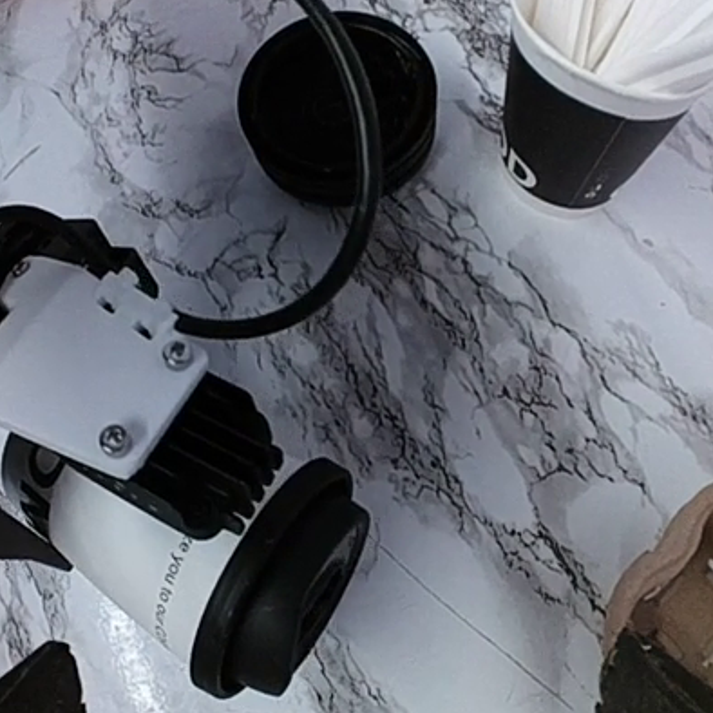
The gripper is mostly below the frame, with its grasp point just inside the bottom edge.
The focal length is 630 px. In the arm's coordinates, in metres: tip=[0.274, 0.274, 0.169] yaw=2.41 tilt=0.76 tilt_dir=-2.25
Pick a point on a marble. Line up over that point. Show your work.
Marble: at (525, 380)
Where the gripper would land: (357, 609)
Gap right in the picture ≈ 0.075 m
Gap up in the picture ≈ 0.096 m
Picture right, in the arm's axes = (cos(yaw), sin(yaw)) = (cos(2.41), sin(2.41)) = (-0.744, 0.668)
Picture up, in the arm's axes = (-sin(yaw), cos(yaw)) = (-0.668, -0.744)
Move = gap right × picture right + gap up × picture up = 0.075 × (-0.744, 0.668) + 0.096 × (-0.668, -0.744) = (-0.120, -0.021) m
Target = tip + move = (0.274, 0.274) + (-0.120, -0.021) = (0.154, 0.253) m
Distance to move = √((-0.120)² + (-0.021)²) = 0.122 m
Lined up before the move (within 0.02 m)? 0.122 ≥ 0.02, so no
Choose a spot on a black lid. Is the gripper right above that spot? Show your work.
Black lid: at (292, 102)
Where the gripper would land: (357, 609)
Gap right in the picture ≈ -0.026 m
Gap up in the picture ≈ 0.222 m
Picture right, in the arm's axes = (cos(yaw), sin(yaw)) = (cos(2.41), sin(2.41)) = (-0.744, 0.668)
Picture up, in the arm's axes = (-sin(yaw), cos(yaw)) = (-0.668, -0.744)
Move = gap right × picture right + gap up × picture up = -0.026 × (-0.744, 0.668) + 0.222 × (-0.668, -0.744) = (-0.129, -0.183) m
Target = tip + move = (0.274, 0.274) + (-0.129, -0.183) = (0.145, 0.091) m
Distance to move = √((-0.129)² + (-0.183)²) = 0.224 m
Lined up (within 0.02 m)? 0.224 ≥ 0.02, so no
